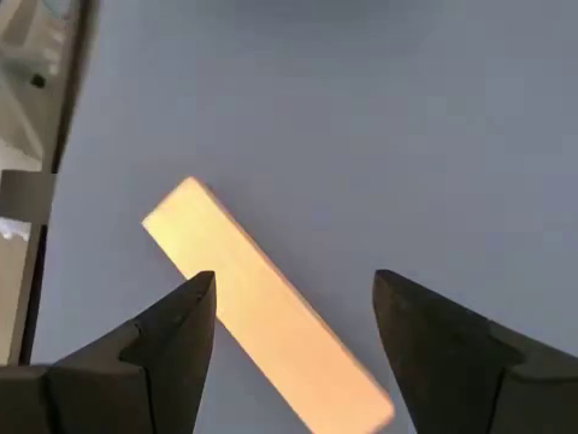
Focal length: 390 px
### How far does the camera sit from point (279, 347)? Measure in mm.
roughly 144 mm

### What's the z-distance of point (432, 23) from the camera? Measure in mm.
roughly 159 mm

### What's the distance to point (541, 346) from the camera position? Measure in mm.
roughly 68 mm

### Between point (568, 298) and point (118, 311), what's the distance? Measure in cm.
roughly 17.8 cm

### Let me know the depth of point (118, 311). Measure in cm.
roughly 16.7 cm

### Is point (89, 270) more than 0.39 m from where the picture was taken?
no

